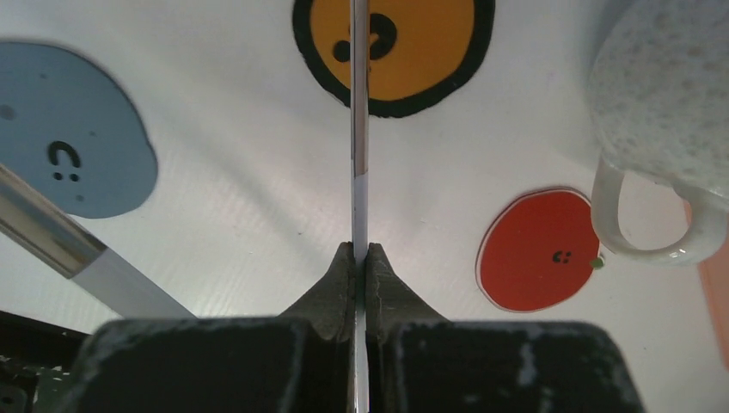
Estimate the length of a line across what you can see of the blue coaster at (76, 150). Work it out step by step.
True size ≈ 8.2 cm
Opposite edges: (78, 55), (78, 215)
Size in pixels = 215 - 55 = 160 px
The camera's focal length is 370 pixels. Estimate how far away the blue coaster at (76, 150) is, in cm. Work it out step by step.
Depth = focal length × true size / size in pixels = 370 × 8.2 / 160 = 19.0 cm
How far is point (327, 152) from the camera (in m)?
0.192
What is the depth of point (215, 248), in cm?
21.0
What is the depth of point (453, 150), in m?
0.197
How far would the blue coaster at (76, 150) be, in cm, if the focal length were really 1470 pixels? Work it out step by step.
Depth = focal length × true size / size in pixels = 1470 × 8.2 / 160 = 75.3 cm
